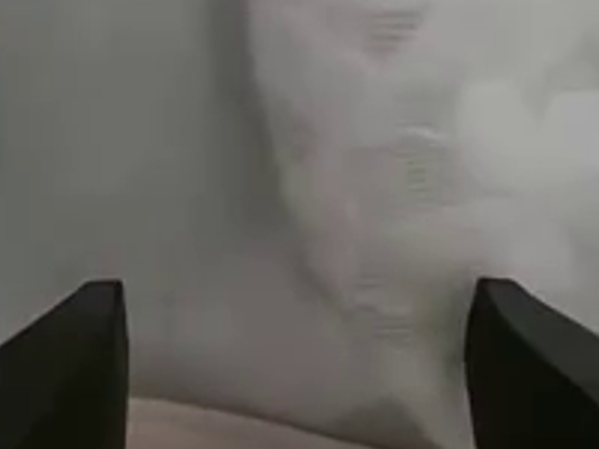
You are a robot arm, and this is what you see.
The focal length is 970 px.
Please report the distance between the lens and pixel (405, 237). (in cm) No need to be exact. 12 centimeters
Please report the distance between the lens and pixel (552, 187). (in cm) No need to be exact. 12 centimeters
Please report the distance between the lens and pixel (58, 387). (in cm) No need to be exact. 8 centimeters
